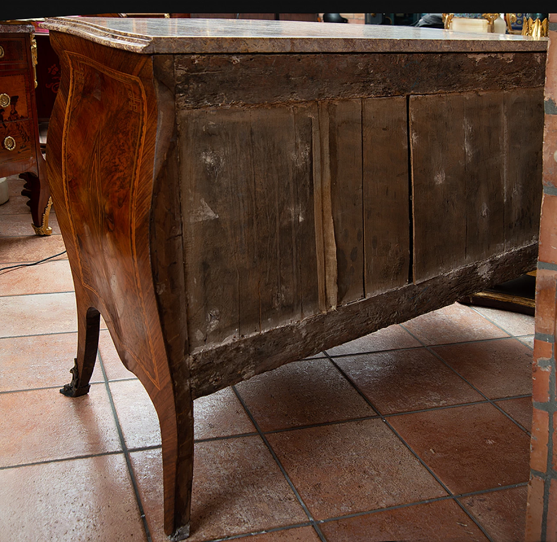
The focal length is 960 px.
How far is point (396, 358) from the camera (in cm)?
271.5
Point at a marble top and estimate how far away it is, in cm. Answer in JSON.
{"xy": [274, 37], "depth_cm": 181.8}
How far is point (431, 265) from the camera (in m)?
2.265
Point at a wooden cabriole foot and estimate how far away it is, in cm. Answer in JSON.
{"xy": [83, 352], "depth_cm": 239.6}
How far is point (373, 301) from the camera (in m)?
2.172
